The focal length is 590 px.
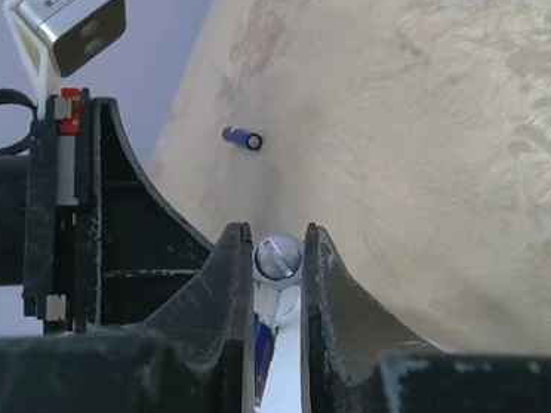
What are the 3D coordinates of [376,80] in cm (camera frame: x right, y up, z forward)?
(4.4, 5.4, 24.8)

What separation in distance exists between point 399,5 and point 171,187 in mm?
270

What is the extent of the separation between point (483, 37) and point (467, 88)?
18mm

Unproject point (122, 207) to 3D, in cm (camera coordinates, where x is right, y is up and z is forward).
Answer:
(-6.5, 0.0, 25.0)

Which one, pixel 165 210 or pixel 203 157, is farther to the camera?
pixel 203 157

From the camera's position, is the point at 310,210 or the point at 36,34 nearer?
the point at 36,34

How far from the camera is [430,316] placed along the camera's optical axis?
189 millimetres

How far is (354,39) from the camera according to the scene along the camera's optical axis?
27.2 cm

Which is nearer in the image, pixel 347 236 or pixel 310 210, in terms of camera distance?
pixel 347 236

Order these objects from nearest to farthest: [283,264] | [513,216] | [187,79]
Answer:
[283,264], [513,216], [187,79]

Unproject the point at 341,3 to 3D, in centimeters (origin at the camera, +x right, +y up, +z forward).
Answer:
(3.4, 10.5, 29.4)

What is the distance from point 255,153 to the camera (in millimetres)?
341

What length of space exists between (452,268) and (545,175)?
0.136 feet

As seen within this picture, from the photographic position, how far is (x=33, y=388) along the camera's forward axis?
0.110 ft

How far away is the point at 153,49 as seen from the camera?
53.5cm

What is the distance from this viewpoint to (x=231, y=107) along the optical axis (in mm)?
394

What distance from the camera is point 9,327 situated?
0.63m

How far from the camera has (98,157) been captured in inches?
9.54

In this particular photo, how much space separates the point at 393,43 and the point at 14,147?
0.17 meters

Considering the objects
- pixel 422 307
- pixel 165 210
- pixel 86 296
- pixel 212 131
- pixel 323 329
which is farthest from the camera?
pixel 212 131

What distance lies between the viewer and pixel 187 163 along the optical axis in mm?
445

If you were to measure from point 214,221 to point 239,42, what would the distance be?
136 millimetres

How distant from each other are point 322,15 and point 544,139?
0.18 meters
